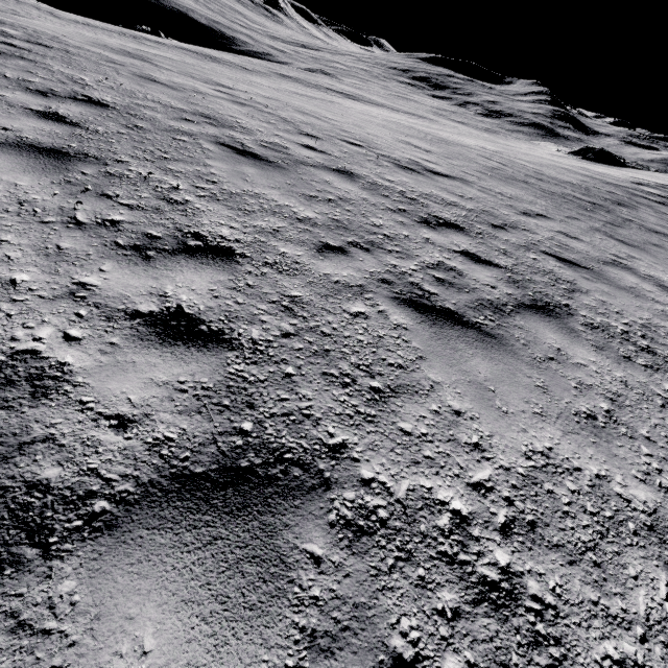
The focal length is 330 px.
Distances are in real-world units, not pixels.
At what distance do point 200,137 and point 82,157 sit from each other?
80.5 inches

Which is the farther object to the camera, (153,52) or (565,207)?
(153,52)

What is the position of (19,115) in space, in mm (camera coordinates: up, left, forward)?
(2596, 3736, 3965)

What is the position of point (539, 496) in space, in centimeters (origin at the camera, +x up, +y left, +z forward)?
(-102, -129, 211)

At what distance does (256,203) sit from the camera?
161 inches

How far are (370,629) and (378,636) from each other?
4 centimetres

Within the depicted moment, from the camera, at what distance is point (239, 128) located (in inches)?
246

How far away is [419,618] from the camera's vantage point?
4.80 feet

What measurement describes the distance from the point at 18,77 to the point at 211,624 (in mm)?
7252

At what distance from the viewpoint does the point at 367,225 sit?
179 inches

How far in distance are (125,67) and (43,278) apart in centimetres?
831

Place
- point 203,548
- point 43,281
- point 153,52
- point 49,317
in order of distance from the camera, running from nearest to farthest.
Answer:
point 203,548 → point 49,317 → point 43,281 → point 153,52

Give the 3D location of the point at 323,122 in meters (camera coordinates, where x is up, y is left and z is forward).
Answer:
(5.82, 0.30, 9.20)

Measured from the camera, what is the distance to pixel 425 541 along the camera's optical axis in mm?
1710

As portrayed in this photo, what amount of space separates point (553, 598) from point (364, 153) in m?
8.14

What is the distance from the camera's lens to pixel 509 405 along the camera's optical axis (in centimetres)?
266

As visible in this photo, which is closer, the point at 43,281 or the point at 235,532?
the point at 235,532

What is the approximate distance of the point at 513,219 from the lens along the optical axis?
700 centimetres

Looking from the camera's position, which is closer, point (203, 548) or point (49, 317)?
point (203, 548)

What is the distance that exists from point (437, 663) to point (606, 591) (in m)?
1.11

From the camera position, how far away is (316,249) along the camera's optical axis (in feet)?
12.0

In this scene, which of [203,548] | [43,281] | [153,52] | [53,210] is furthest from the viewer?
[153,52]

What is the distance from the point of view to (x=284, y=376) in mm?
2234
